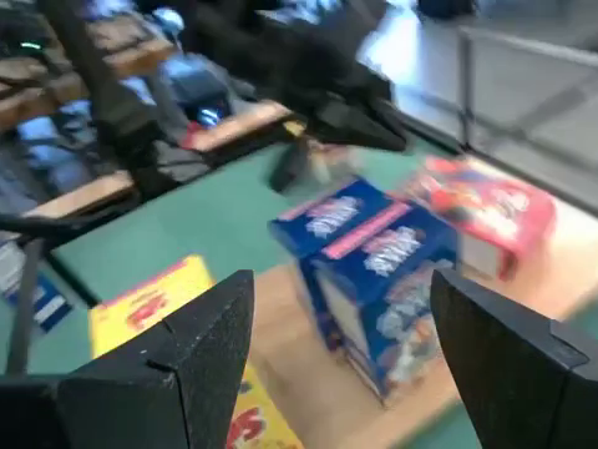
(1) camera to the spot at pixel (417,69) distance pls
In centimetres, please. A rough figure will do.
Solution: 269 cm
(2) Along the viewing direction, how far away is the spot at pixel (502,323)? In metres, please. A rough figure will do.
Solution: 0.07 m
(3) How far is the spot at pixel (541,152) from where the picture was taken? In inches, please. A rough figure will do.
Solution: 68 in
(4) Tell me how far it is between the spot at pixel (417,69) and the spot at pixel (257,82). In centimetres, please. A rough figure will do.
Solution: 268 cm
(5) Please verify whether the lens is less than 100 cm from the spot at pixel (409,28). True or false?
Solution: false
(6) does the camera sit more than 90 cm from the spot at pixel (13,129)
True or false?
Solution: true
